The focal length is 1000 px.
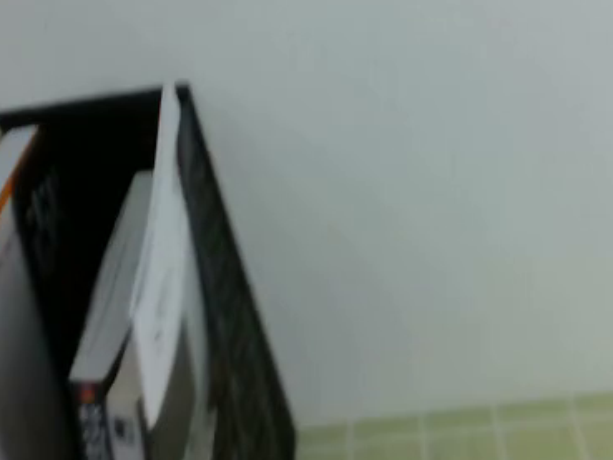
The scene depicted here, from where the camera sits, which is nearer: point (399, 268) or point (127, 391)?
point (127, 391)

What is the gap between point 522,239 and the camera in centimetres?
60.1

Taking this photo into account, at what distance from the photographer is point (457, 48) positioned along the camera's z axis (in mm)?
524

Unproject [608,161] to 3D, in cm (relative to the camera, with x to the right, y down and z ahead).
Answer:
(17.0, -3.9, 56.9)

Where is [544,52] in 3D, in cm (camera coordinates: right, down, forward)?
(12.4, -9.3, 52.6)

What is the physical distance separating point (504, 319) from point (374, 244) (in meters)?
0.104

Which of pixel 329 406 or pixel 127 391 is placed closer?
pixel 127 391

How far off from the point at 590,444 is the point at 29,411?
359mm

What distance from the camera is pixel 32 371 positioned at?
48.8cm

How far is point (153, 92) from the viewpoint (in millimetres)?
537

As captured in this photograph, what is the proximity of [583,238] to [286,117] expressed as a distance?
0.640 ft

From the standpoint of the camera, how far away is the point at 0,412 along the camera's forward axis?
44.7cm

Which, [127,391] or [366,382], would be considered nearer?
[127,391]

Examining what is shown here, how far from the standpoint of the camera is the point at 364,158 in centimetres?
56.4

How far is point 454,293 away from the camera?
625mm

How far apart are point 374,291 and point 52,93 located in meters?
0.227

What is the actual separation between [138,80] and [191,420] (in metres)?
0.193

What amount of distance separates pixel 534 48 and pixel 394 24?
0.247 ft

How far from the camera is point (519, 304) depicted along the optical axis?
0.631 metres

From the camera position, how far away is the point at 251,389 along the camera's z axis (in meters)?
0.573

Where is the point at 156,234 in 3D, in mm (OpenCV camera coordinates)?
(-56, 2, 374)
